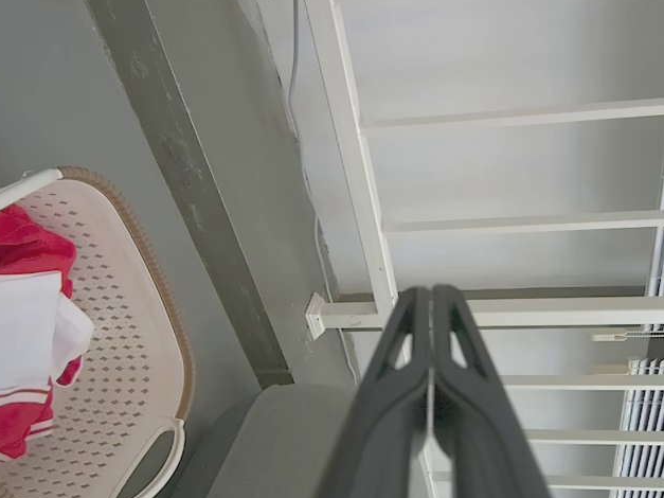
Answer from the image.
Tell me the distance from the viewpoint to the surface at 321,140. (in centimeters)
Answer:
104.0 cm
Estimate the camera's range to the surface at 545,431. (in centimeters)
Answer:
107.9 cm
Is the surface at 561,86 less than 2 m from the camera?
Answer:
yep
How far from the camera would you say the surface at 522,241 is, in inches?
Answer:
41.5 in
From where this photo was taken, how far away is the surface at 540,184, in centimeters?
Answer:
101.0 cm
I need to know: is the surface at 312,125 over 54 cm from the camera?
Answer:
yep
